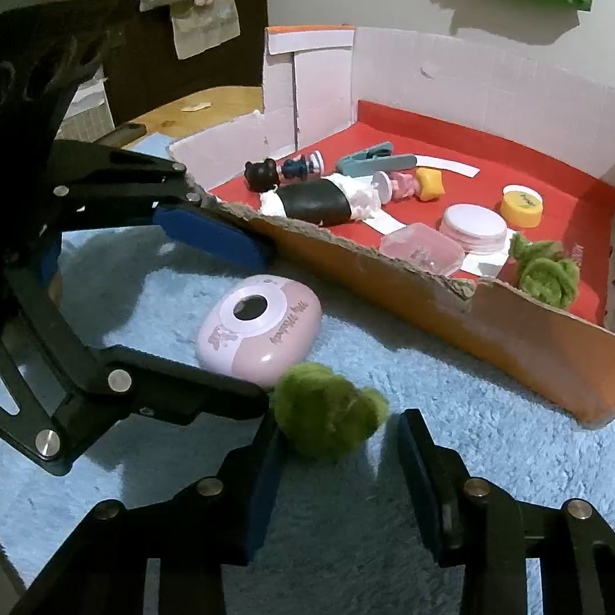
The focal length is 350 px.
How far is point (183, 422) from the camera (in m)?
0.10
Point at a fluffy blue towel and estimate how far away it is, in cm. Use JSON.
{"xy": [344, 614], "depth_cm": 8.3}
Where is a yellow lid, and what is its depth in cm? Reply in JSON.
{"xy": [522, 206], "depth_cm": 20.0}
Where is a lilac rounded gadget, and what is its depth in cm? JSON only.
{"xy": [265, 324], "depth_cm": 12.6}
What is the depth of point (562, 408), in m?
0.12
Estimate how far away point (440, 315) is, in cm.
12.3
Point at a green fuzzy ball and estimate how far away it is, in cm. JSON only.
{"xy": [322, 412], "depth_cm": 10.4}
